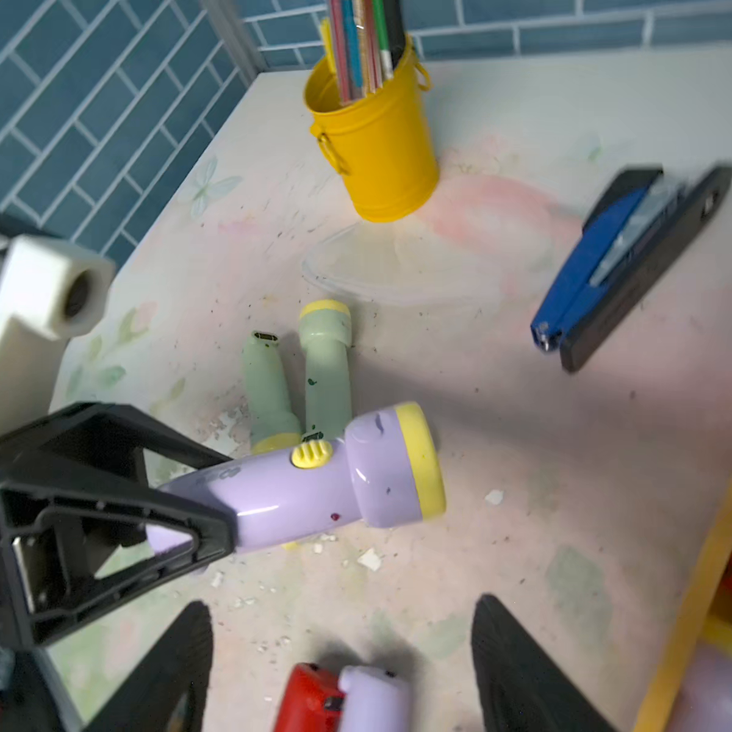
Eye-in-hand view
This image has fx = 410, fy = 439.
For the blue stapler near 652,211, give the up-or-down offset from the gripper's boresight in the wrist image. 59mm up.
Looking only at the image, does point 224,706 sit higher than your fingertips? No.
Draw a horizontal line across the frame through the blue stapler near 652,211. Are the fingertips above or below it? Below.
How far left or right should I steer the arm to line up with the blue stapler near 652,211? 210mm right.
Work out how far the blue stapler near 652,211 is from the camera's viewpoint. 272mm.
